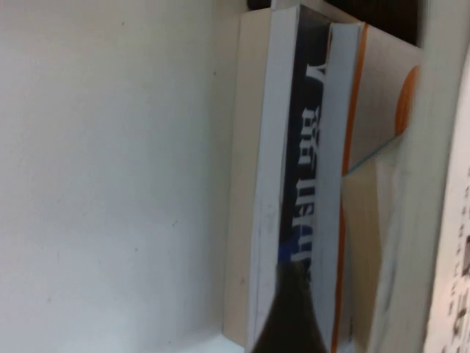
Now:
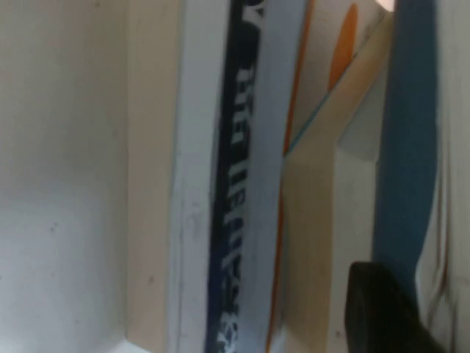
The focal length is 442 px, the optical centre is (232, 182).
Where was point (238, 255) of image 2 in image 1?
[308, 258]
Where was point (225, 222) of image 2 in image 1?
[294, 224]
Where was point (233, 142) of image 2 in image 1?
[300, 162]
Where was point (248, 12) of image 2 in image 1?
[311, 70]
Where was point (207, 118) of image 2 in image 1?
[279, 142]
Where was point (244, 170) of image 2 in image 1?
[313, 188]
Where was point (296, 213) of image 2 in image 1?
[354, 223]
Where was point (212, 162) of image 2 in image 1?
[282, 174]
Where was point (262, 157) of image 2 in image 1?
[326, 177]
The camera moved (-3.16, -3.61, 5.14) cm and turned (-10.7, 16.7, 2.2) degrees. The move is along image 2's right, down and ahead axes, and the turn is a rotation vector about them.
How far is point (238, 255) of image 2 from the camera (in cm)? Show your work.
Match in image 1: (308, 258)
Lens distortion: small
With the camera's turn undone = (308, 258) rotated by (10.7, -16.7, -2.2) degrees = (179, 173)
Parallax in y = 173 − 255 = -82 px
Pixels from centre = 173 − 182 = -9 px
Depth = (focal length × move down − pixels from centre × move ahead) ÷ parallax = (442 × (-3.61) − (-9) × 5.14) ÷ (-82) = (-1595.62 − (-46.26)) ÷ (-82) = -1549.36 ÷ (-82) = 18.9 cm
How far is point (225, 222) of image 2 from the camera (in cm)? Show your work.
Match in image 1: (294, 224)
Lens distortion: small
With the camera's turn undone = (294, 224) rotated by (10.7, -16.7, -2.2) degrees = (164, 141)
Parallax in y = 141 − 222 = -81 px
Pixels from centre = 141 − 182 = -41 px
Depth = (focal length × move down − pixels from centre × move ahead) ÷ parallax = (442 × (-3.61) − (-41) × 5.14) ÷ (-81) = (-1595.62 − (-210.74)) ÷ (-81) = -1384.88 ÷ (-81) = 17.1 cm
